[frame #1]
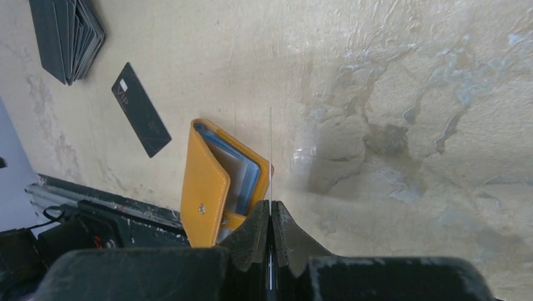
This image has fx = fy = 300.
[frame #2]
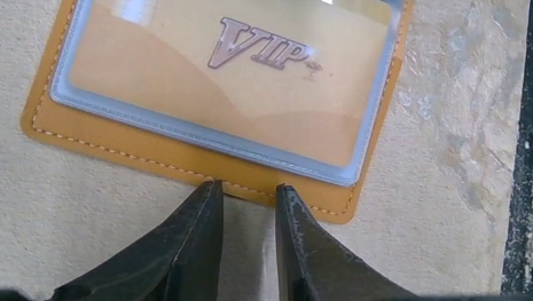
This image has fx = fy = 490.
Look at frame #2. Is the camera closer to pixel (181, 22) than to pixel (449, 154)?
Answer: yes
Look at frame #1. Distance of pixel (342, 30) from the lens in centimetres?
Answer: 15.8 cm
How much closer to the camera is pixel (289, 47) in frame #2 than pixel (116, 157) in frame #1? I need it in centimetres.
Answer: 22.2 cm
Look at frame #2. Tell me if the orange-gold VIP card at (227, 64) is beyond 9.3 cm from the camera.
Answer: yes
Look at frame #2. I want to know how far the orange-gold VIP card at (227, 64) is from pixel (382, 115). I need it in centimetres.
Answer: 5.7 cm
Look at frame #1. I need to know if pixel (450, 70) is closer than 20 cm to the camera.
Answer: yes
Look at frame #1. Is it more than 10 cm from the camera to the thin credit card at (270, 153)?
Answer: yes
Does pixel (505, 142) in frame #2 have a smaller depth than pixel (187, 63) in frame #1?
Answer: yes
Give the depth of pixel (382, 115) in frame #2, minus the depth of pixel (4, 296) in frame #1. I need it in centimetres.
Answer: -20.8 cm
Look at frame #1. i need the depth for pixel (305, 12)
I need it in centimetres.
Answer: 16.7 cm
